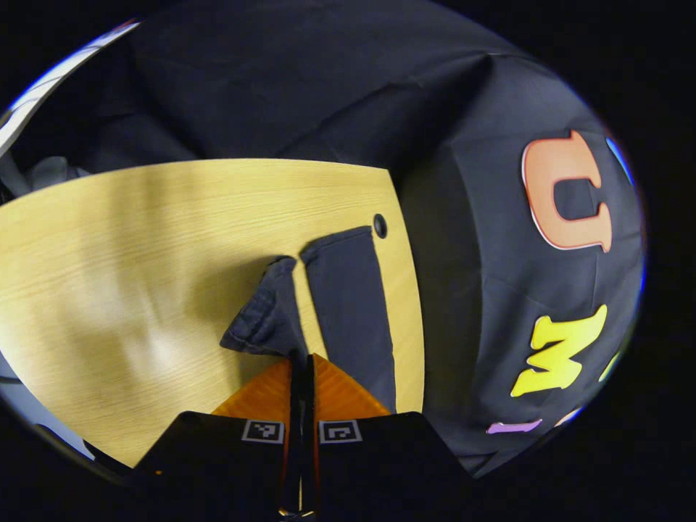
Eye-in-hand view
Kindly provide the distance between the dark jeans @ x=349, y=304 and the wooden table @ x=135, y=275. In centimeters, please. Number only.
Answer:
28.8
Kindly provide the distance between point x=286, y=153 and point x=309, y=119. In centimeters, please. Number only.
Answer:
16.6
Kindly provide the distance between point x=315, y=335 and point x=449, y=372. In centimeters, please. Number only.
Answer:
55.8
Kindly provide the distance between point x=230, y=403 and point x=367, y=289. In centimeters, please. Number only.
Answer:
33.0
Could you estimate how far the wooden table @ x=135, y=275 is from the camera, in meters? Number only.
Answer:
0.130
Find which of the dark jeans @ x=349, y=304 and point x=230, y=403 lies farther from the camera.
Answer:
dark jeans @ x=349, y=304
